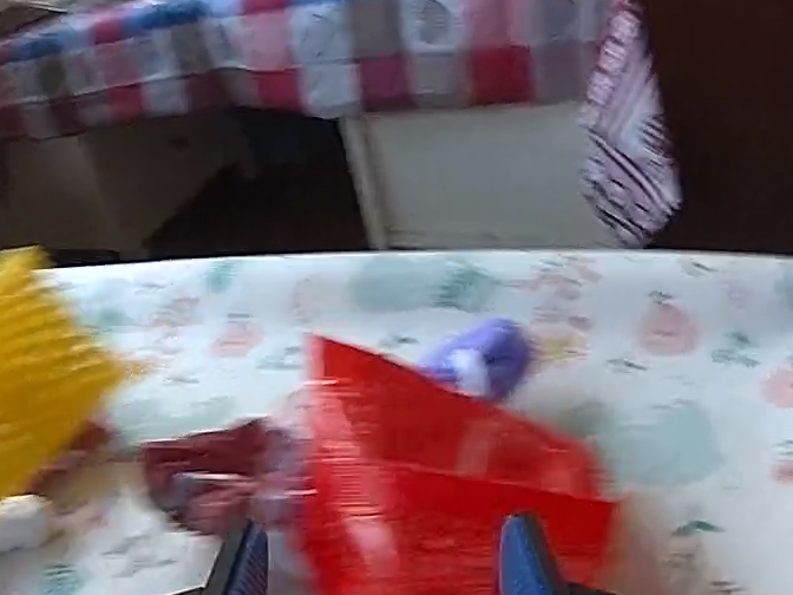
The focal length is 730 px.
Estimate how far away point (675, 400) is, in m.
0.240
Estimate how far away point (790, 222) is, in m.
0.718
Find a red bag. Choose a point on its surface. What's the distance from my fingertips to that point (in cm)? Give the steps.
Where the fingertips would meet: at (389, 547), depth ≈ 12.9 cm
Red bag: at (414, 472), depth ≈ 17.3 cm
Ahead = object depth - fingertip depth = 17.3 - 12.9 = 4.4 cm
Right of the fingertips ≈ 0.6 cm
Down from the fingertips ≈ -0.6 cm
Total distance = √(ahead² + right² + down²) = √(4.4² + 0.6² + (-0.6)²) = 4.5 cm
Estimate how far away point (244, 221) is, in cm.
143.8
